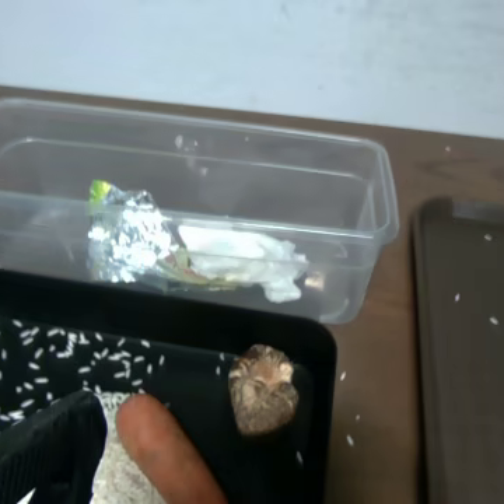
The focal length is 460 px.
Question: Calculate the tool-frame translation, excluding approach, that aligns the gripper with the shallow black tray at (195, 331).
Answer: left by 0.087 m, then down by 0.115 m

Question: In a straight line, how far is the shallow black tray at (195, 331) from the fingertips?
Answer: 0.237 m

